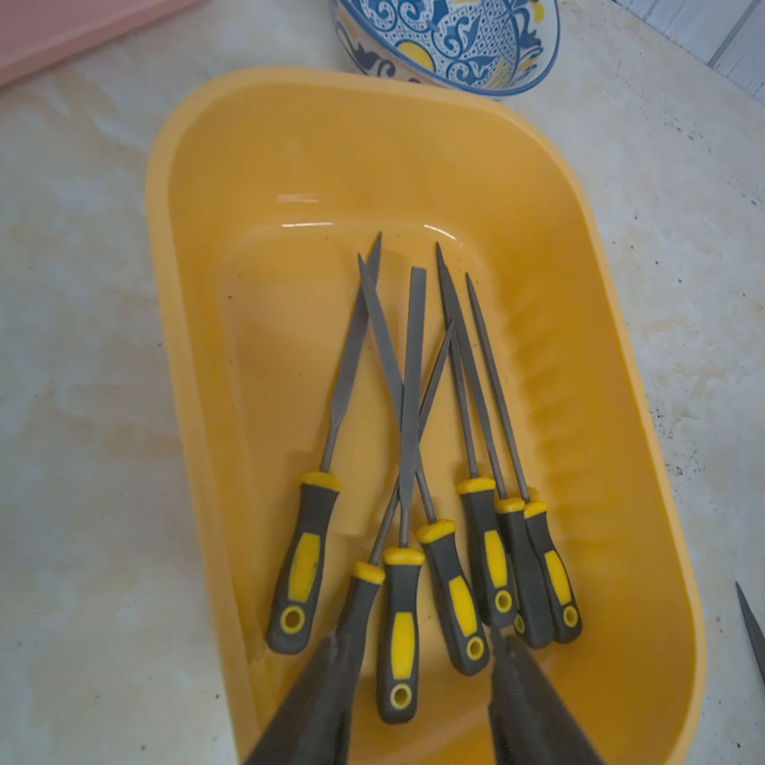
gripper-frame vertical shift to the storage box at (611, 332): Up 3 cm.
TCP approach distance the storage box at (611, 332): 11 cm.
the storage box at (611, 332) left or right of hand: Right.
